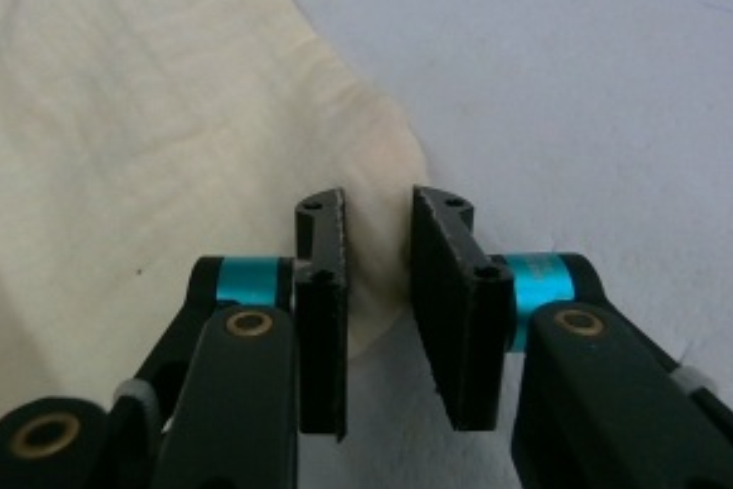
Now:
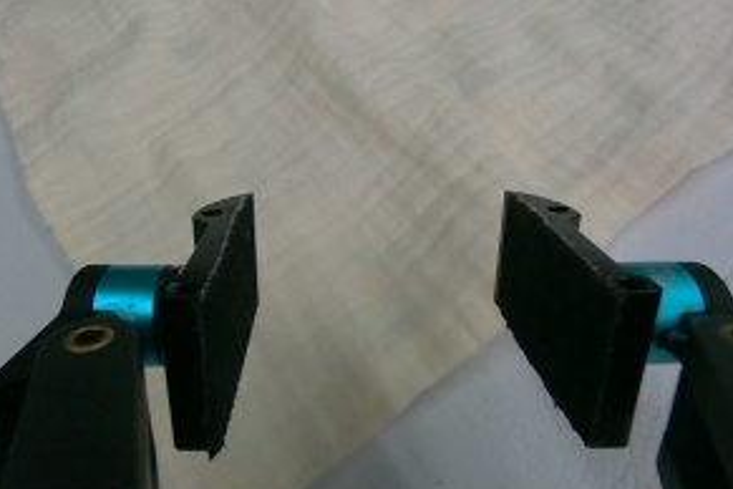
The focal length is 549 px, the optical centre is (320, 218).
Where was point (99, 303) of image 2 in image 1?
on the gripper
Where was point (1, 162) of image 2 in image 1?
out of view
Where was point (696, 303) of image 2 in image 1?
on the gripper
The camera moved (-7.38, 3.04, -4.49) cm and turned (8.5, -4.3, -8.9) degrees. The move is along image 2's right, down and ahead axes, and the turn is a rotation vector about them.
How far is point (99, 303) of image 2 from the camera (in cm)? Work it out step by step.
Same point in image 1: it moves with the camera, so can't triangulate
Depth: about 7.5 cm
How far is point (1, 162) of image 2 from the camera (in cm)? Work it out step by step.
Same point in image 1: out of view, so can't triangulate
Depth: about 19.4 cm
